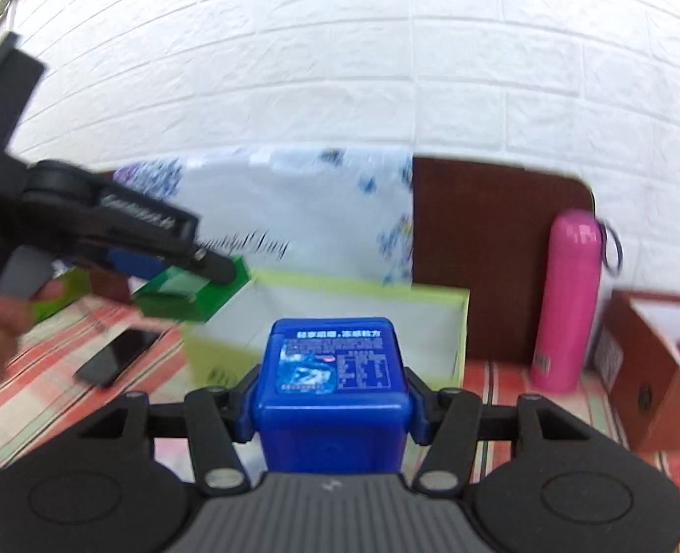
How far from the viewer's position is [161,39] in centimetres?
43.7

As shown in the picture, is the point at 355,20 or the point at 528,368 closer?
the point at 355,20

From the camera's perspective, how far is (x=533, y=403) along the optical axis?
8.2cm

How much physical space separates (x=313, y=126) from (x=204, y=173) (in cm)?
16.7

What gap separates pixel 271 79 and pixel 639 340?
0.522 m

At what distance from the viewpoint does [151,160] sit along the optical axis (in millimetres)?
520

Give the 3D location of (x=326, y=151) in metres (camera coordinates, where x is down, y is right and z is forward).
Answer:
(-0.148, -0.016, 0.415)

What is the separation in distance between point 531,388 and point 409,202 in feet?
0.838

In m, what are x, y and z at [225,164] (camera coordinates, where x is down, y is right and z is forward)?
(-0.149, -0.151, 0.455)

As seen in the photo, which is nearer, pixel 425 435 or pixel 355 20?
pixel 425 435

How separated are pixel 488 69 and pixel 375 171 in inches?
7.08

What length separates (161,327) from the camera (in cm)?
52.5

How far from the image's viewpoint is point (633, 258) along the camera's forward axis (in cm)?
34.7

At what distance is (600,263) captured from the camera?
0.988 feet

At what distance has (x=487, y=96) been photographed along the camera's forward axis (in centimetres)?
34.8

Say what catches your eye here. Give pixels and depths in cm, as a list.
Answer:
- blue plastic container (330, 394): 10.2 cm

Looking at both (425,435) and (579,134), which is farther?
(579,134)

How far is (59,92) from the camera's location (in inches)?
21.38
